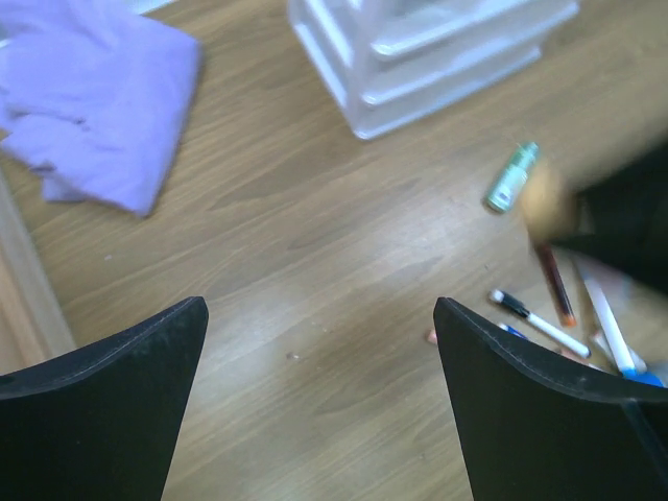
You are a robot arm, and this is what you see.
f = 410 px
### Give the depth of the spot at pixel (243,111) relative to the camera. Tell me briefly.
Relative to the camera, the spot at pixel (243,111) sits at a depth of 42.7 centimeters.

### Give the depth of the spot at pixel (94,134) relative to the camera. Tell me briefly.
Relative to the camera, the spot at pixel (94,134) sits at a depth of 36.8 centimeters.

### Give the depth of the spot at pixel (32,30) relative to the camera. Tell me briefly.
Relative to the camera, the spot at pixel (32,30) sits at a depth of 39.9 centimeters.

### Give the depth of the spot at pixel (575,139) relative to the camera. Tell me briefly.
Relative to the camera, the spot at pixel (575,139) sits at a depth of 44.3 centimeters.

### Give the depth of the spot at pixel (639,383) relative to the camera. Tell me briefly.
Relative to the camera, the spot at pixel (639,383) sits at a depth of 7.3 centimeters.

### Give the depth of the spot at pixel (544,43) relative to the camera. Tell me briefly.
Relative to the camera, the spot at pixel (544,43) sits at a depth of 46.3 centimeters.

